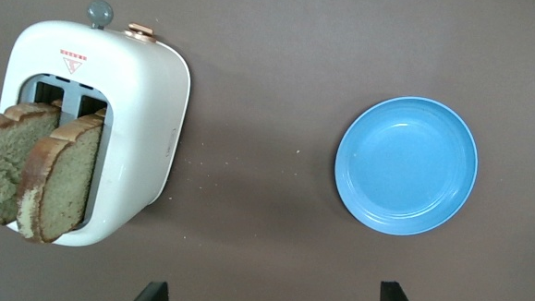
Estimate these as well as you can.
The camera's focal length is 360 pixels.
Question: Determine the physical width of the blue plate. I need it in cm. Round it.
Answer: 20 cm, roughly.

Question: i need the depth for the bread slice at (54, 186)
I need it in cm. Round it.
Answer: Looks like 30 cm.

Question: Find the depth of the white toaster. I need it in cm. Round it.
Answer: Its depth is about 33 cm.

